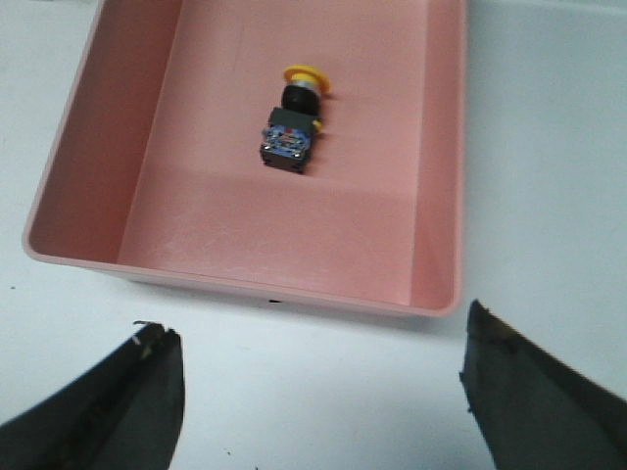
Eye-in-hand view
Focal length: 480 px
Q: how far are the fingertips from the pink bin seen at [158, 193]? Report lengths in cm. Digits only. 29.4
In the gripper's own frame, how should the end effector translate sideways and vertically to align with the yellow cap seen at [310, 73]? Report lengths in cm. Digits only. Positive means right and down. (-0.6, -4.8)
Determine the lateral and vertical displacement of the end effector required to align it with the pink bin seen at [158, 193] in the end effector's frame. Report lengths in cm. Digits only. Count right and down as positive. (-12.4, 4.0)
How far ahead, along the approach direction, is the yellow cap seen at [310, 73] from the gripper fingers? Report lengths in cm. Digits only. 29.4
